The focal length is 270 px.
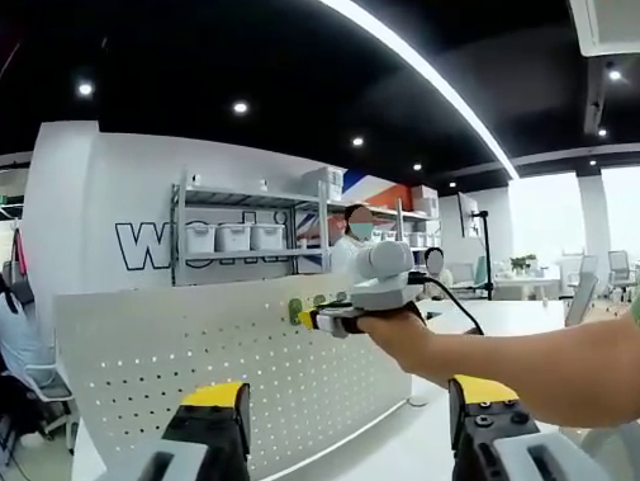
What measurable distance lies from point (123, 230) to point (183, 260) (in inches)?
35.21

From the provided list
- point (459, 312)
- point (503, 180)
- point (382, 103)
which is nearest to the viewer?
point (459, 312)

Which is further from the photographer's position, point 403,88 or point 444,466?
point 403,88

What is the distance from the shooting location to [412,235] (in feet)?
13.58

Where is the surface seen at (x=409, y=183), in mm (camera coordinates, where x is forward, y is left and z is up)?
(5188, -1818, 1187)

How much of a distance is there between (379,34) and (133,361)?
6.351ft

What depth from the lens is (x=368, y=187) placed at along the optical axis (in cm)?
444.0

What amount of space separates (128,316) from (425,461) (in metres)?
0.55

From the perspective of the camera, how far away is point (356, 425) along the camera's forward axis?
484 millimetres

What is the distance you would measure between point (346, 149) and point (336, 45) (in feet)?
6.61

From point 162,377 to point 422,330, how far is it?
0.34m

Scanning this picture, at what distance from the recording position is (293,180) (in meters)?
3.48

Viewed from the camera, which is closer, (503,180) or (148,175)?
(148,175)

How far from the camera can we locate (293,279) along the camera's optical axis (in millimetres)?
428

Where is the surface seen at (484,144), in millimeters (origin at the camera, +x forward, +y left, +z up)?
(3638, -2681, 1660)

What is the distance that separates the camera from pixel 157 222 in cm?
233.0

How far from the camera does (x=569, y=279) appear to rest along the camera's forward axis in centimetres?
340.3

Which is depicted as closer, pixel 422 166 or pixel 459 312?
pixel 459 312

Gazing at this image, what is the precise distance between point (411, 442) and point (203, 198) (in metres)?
2.51

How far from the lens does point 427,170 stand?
4.84 meters

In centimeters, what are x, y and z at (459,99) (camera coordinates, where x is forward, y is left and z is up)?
(203.2, -127.2, 136.2)

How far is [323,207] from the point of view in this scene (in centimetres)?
284.3

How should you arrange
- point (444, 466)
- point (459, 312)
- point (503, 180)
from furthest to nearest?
point (503, 180) → point (459, 312) → point (444, 466)
